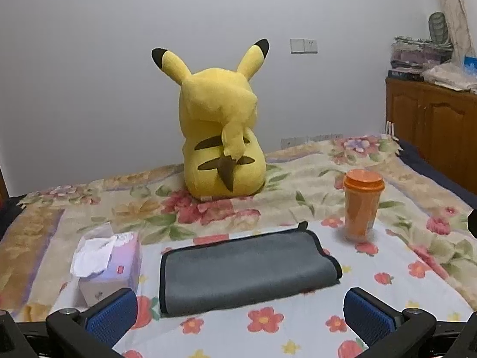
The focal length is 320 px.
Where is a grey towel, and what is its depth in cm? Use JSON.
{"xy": [244, 270], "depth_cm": 54.3}
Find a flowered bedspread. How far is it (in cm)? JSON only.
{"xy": [266, 350], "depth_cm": 40.2}
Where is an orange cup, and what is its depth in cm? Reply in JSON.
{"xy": [363, 205], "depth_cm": 57.3}
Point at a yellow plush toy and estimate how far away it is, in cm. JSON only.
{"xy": [223, 125], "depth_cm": 78.6}
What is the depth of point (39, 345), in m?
0.082
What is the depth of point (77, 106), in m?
1.555
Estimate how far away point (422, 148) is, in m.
1.657
